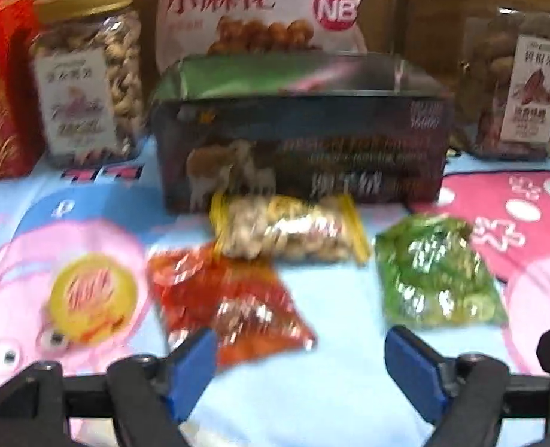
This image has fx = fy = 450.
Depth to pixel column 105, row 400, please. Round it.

9 centimeters

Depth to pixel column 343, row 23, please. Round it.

38 centimeters

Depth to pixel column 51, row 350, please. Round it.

21 centimeters

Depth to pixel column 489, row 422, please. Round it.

7 centimeters

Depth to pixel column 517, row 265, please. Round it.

26 centimeters

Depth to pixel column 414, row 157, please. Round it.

30 centimeters

